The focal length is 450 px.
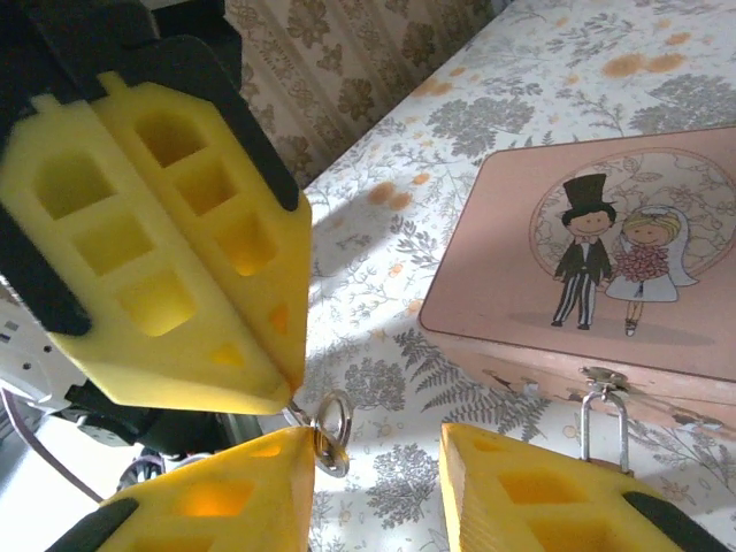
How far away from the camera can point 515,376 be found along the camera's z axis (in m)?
0.307

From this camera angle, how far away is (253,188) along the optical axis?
0.284 ft

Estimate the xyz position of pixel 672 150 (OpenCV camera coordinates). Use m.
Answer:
(0.198, -0.083, 0.292)

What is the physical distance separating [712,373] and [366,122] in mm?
661

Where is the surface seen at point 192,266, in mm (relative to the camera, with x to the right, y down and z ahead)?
(-31, -2, 78)

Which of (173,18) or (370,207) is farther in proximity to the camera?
(370,207)

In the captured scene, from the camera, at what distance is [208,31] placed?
118 millimetres

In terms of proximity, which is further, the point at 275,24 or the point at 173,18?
the point at 275,24

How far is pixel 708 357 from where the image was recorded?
0.702 feet

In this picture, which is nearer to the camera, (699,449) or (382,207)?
(699,449)

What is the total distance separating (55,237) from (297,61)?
0.682 metres

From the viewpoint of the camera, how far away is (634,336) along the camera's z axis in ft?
0.779

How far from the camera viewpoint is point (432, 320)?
0.310 meters

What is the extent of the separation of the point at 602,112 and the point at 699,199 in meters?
0.244

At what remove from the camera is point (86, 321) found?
6.9cm

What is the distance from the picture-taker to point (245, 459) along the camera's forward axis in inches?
2.95

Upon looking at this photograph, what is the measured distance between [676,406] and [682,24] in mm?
452

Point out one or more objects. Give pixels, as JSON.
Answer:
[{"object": "key", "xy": [330, 462]}]
